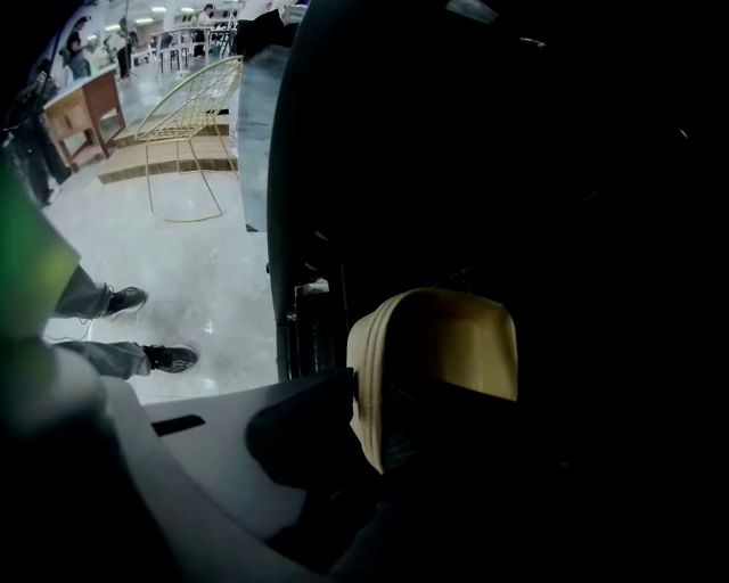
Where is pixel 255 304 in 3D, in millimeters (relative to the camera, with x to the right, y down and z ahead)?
(-489, 69, 690)

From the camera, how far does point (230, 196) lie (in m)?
0.78

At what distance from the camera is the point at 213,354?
21.42 inches

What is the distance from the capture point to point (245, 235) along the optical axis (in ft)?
2.51

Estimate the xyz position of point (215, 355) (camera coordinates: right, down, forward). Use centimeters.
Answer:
(-61.2, 27.4, 54.8)

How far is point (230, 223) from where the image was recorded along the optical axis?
29.23 inches

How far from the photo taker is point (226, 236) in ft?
2.34

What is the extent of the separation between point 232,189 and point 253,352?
3.095 feet

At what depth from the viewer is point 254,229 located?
30.33 inches

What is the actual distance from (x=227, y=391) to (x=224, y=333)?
0.789 feet

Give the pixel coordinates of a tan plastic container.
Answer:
(439, 347)

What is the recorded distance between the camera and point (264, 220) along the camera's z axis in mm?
734

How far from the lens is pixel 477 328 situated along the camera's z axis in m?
0.13

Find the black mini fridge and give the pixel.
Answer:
[513, 149]

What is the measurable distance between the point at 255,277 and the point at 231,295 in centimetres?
13.7
